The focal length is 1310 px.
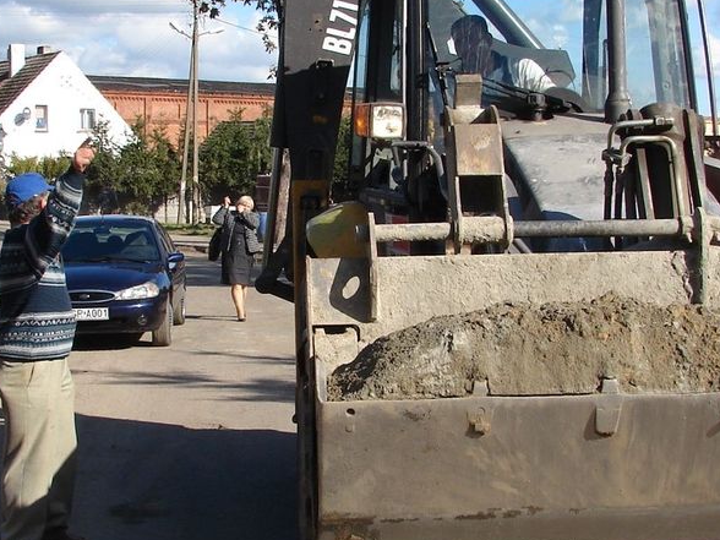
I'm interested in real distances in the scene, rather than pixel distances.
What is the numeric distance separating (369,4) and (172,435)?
4161 millimetres

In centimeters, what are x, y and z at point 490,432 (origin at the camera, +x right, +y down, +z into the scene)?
(39, 49, 401)

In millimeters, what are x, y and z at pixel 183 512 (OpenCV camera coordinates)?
(-1044, 1430, 7694)

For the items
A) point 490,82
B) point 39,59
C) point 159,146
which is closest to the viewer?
point 490,82

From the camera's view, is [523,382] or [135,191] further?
[135,191]

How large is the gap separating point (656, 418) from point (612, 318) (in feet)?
1.31

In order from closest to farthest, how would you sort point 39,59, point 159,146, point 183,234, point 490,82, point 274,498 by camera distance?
point 490,82 < point 274,498 < point 183,234 < point 159,146 < point 39,59

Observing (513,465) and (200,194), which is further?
(200,194)

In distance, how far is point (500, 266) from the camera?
15.2ft

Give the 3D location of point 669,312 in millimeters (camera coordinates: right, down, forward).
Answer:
(1015, 141, 4373)

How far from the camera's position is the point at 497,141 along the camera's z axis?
4773mm

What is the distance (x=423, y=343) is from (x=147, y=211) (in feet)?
157

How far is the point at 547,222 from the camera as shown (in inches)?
195

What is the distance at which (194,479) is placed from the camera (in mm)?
8567

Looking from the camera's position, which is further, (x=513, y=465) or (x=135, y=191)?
(x=135, y=191)

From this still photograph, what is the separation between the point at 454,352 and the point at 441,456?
0.36 meters

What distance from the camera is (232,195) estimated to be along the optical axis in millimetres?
50249

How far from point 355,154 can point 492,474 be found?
4.14m

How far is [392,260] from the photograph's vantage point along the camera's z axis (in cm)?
462

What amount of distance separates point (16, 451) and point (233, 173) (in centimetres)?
4505

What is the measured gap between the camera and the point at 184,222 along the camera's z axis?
50.2 m

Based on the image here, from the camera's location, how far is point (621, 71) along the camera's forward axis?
5.78 metres

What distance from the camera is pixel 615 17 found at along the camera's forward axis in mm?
5906
